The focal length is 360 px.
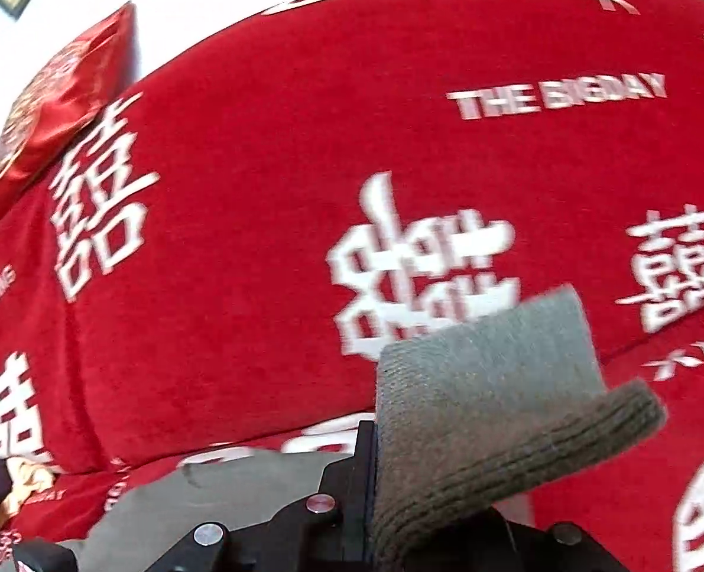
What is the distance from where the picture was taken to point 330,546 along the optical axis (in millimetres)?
63

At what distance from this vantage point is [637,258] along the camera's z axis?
326mm

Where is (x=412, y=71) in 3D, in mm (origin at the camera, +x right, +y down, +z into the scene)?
(56, -226, 328)

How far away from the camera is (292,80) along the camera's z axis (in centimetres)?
33.3

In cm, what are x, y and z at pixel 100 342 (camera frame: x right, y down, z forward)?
(-34.3, 6.1, 40.5)

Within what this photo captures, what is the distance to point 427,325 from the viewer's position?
356 mm

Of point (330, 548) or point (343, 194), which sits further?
point (343, 194)

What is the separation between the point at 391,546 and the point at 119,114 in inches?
19.65

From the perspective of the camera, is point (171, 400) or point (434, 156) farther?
point (171, 400)

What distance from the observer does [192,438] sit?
1.463 feet

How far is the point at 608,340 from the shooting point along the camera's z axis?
344 millimetres

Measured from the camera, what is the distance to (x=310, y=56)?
1.076 feet

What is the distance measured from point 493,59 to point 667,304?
354mm

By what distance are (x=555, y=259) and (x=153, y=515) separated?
22.97 inches

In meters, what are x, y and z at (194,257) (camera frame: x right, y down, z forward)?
(-0.170, -0.035, 0.369)

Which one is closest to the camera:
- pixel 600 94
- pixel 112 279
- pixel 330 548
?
pixel 330 548

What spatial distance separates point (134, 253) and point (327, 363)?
0.265 meters

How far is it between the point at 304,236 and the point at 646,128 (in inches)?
16.82

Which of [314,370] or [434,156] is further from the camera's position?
[314,370]

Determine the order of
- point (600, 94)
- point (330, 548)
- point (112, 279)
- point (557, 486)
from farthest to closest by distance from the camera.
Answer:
point (112, 279) > point (600, 94) > point (557, 486) > point (330, 548)

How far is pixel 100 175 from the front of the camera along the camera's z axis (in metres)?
0.365

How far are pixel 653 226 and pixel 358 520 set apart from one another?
1.473 ft

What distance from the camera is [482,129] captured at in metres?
0.333
